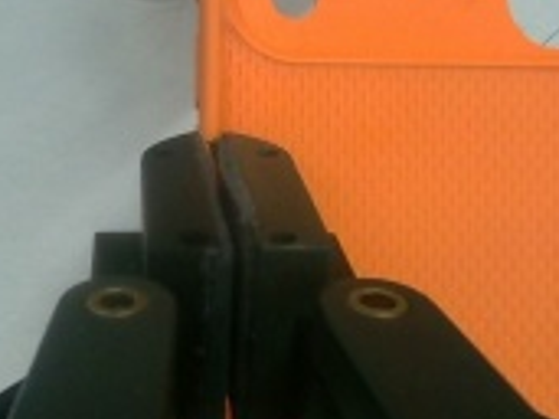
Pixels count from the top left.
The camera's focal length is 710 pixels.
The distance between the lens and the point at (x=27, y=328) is 16.9 cm.
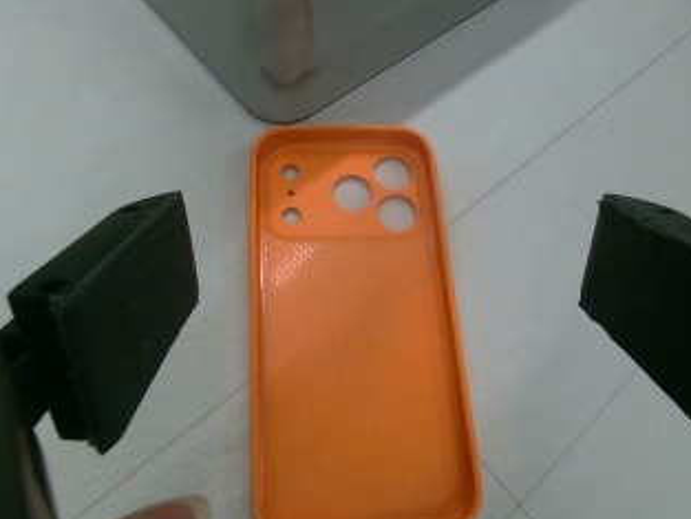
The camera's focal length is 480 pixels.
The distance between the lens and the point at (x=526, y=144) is 21.9 cm.
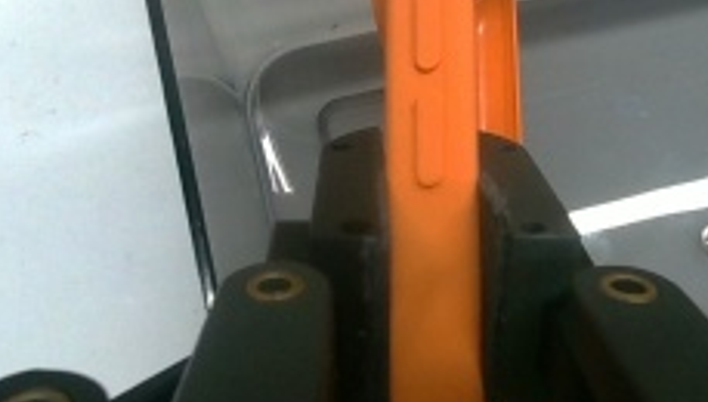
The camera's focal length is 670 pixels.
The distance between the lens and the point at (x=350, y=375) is 8.8 cm.
